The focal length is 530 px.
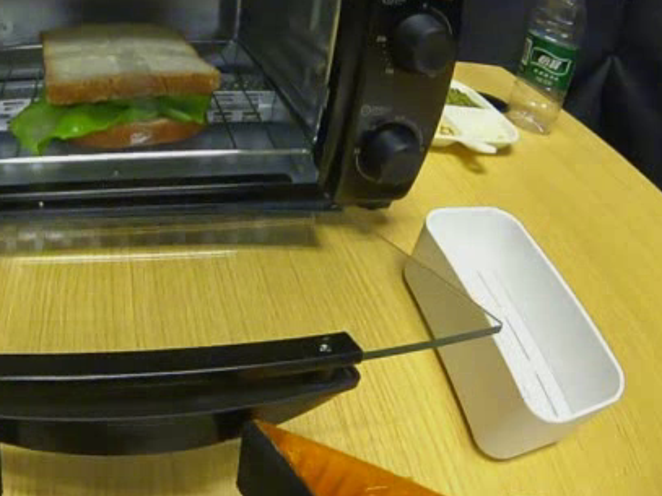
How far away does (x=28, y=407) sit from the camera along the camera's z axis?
4.63 inches

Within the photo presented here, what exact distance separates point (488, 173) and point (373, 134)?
0.184m

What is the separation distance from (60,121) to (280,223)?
14.7 cm

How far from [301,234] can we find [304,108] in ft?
0.278

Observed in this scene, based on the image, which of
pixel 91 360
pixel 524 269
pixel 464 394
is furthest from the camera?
pixel 524 269

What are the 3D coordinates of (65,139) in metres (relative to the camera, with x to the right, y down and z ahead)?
(-0.134, -0.065, 0.237)

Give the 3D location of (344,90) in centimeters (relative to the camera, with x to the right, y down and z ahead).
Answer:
(1.1, -9.1, 26.1)

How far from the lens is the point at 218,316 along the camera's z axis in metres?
0.251

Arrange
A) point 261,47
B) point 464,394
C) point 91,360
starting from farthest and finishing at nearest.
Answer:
1. point 261,47
2. point 464,394
3. point 91,360

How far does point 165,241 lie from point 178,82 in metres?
0.102

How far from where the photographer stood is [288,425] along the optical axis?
0.212m

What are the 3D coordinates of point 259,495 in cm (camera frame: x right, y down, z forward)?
(-1.3, 7.6, 12.8)

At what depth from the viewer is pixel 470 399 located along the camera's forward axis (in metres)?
0.230

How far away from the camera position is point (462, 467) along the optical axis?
21.5cm

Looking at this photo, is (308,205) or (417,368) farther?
(308,205)

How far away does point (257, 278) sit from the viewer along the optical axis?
27.7cm

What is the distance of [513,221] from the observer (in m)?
0.292

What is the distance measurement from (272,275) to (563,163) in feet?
1.161

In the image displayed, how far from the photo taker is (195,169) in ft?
0.887

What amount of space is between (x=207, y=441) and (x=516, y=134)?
43.1 cm

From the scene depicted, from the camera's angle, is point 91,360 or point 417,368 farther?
point 417,368

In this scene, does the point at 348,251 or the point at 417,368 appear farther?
the point at 348,251

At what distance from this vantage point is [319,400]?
6.12 inches
